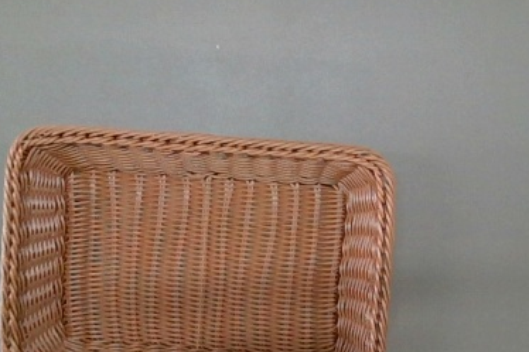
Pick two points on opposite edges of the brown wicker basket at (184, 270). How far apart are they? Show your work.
Real span ≈ 34.0 cm
Opposite edges: (3, 258), (388, 284)
Span in pixels = √((388 - 3)² + (284 - 258)²) = 386 px
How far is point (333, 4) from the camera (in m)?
0.538
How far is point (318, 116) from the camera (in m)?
0.543
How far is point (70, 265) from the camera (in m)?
0.540
